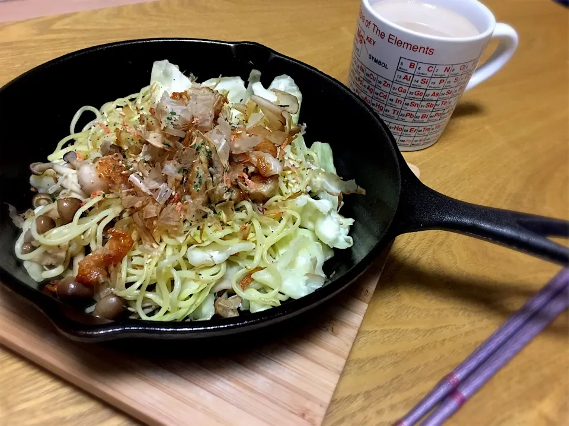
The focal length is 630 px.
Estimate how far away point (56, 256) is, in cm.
30.9
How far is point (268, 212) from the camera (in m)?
0.333
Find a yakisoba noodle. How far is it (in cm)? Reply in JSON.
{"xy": [185, 203], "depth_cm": 31.2}
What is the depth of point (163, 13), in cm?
51.6
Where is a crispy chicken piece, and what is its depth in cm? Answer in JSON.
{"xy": [104, 258], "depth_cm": 30.5}
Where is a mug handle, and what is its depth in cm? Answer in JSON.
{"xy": [497, 55], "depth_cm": 43.4}
